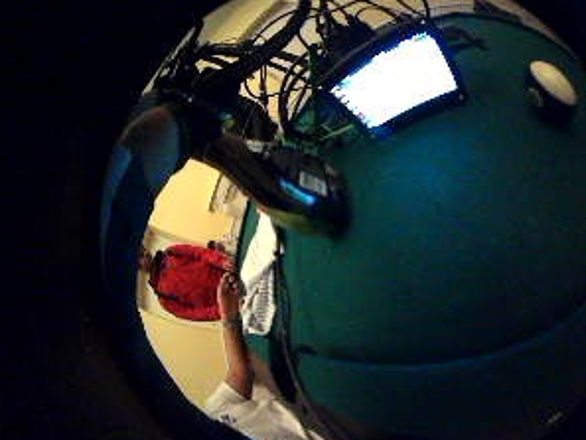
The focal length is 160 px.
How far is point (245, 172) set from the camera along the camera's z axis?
140mm

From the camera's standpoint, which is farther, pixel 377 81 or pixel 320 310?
pixel 320 310

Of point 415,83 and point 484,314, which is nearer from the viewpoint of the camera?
point 484,314

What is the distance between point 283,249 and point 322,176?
0.186 metres

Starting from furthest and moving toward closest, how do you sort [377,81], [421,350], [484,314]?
[377,81]
[421,350]
[484,314]

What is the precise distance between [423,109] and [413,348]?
0.738 feet

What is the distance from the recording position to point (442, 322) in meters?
0.058

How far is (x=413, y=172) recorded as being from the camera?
0.373 ft

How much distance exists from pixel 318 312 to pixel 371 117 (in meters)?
0.240

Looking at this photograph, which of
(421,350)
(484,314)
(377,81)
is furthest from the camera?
(377,81)

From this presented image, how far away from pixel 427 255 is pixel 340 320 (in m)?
0.113

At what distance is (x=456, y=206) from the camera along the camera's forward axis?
0.071m

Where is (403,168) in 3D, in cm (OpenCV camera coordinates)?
(10.3, -5.2, 12.5)

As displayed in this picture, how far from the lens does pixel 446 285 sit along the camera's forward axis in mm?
65

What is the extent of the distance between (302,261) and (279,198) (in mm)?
137

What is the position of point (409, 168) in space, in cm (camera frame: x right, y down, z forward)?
(10.6, -5.1, 11.9)

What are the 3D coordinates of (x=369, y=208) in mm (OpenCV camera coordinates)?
(79, -13, 155)

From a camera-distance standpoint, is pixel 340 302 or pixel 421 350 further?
pixel 340 302

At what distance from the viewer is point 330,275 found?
0.601 feet

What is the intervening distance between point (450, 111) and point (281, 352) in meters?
0.429

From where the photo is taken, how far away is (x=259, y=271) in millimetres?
346

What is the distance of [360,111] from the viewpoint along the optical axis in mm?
139

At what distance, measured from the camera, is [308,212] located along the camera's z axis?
0.493 ft
